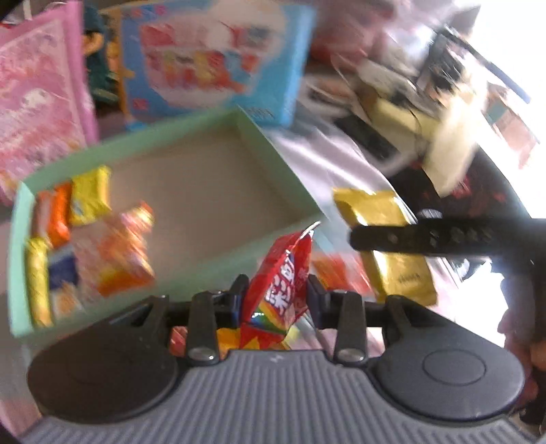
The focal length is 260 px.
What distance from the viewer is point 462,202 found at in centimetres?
94.2

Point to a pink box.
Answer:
(38, 89)

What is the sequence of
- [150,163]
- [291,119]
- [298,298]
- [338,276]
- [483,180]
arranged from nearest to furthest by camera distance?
[298,298] < [338,276] < [150,163] < [291,119] < [483,180]

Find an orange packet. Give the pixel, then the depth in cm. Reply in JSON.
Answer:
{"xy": [126, 253], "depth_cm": 22.1}

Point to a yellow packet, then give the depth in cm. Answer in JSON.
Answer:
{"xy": [89, 195], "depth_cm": 28.3}

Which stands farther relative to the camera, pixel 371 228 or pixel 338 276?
pixel 338 276

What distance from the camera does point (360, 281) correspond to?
29.1cm

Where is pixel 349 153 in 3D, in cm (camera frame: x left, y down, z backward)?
(-13.4, -11.8, -43.3)

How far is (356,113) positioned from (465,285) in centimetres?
49.1

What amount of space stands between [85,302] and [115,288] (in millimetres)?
56

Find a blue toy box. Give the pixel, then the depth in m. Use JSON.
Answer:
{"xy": [218, 58], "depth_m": 0.357}

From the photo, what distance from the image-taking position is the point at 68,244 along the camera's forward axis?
252 mm

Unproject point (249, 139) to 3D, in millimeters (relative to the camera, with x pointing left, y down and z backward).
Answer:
(40, -125, -384)

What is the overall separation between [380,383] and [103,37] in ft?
2.495

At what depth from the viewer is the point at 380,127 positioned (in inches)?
23.39

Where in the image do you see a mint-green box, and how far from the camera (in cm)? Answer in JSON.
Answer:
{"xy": [191, 123], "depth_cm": 36.0}

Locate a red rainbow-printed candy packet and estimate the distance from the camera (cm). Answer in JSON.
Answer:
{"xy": [278, 290], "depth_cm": 12.2}

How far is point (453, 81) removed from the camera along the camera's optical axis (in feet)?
1.899

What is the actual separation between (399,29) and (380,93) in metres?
0.310

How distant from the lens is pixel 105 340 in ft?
0.183

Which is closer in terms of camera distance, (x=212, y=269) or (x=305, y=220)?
(x=212, y=269)

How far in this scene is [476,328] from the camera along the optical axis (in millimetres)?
274

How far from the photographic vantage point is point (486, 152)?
88.0 cm
